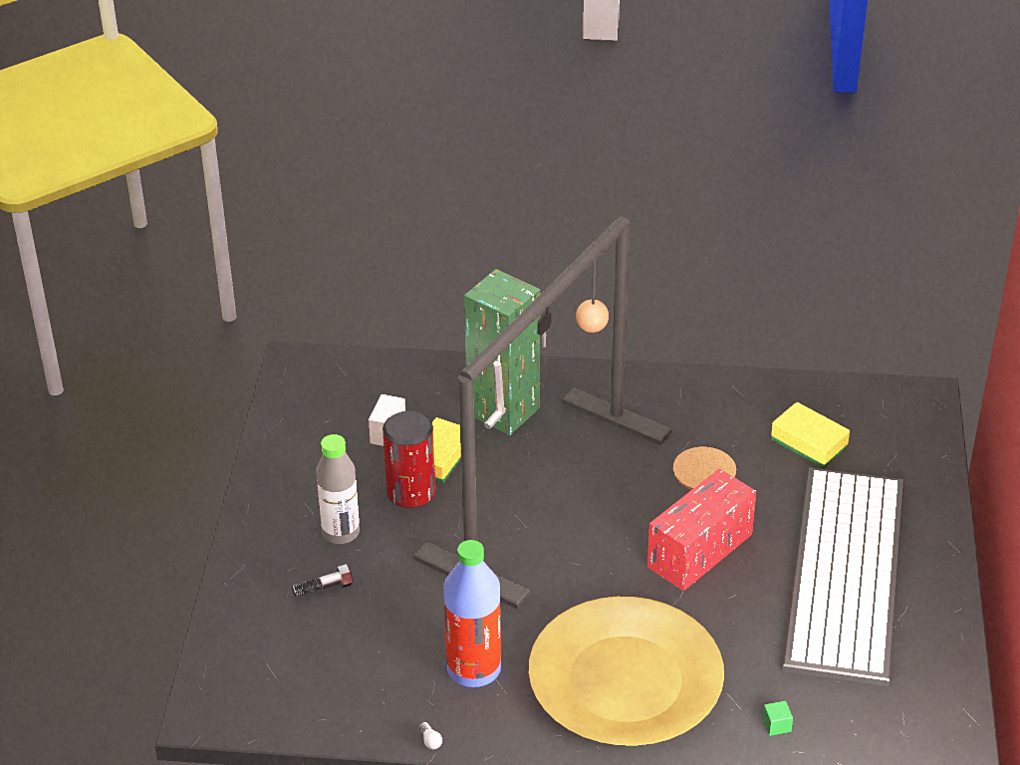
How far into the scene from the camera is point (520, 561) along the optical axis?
2684 millimetres

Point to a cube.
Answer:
(777,718)

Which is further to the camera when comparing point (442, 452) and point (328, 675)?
point (442, 452)

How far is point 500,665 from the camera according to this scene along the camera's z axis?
254.0 cm

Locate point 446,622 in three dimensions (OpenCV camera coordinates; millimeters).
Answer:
(-76, 287, 2477)

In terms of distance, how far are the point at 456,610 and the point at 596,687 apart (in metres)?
0.211

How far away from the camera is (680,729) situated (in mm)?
2447

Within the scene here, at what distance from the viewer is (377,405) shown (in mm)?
2846

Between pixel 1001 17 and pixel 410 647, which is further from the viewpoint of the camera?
pixel 1001 17

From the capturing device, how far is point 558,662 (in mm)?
2540

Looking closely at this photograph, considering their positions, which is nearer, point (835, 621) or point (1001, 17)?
point (835, 621)

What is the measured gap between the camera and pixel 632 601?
2.601 metres

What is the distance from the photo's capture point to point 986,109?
4.664 m

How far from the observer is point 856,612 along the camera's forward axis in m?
2.590

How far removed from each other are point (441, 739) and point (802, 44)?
2822mm

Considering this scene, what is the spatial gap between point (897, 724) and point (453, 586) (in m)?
0.559

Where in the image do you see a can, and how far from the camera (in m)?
(409,458), 2.694 m

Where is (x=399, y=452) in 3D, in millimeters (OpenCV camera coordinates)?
(-143, 91, 2689)

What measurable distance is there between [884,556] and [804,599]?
0.133 metres
